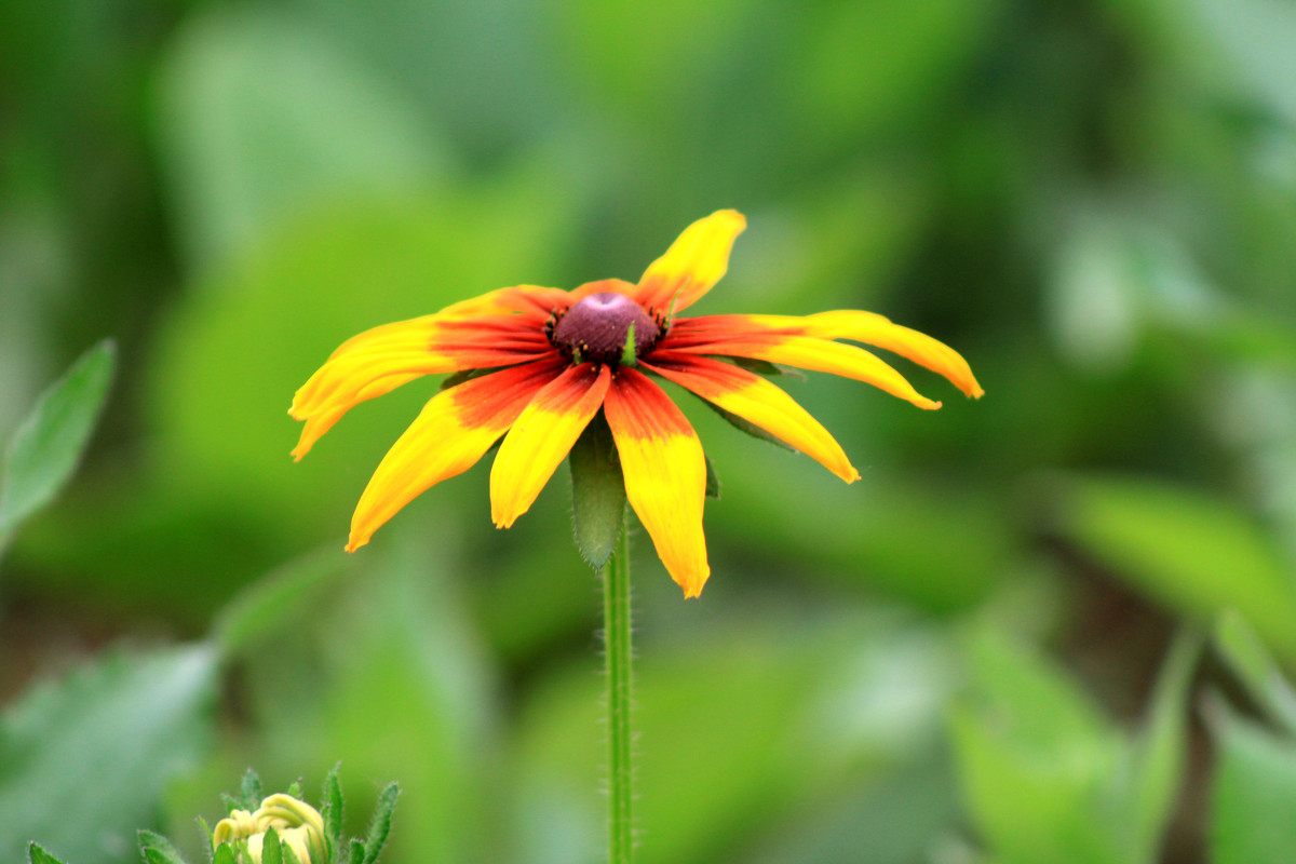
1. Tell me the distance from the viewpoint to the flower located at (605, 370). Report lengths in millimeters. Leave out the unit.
270
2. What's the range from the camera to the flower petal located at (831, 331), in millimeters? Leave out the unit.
284
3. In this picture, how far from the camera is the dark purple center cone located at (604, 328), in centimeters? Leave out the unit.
28.1
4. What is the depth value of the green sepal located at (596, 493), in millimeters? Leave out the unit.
260
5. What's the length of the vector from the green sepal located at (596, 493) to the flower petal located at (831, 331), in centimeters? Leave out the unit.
4.6
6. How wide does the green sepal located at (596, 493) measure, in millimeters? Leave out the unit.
7
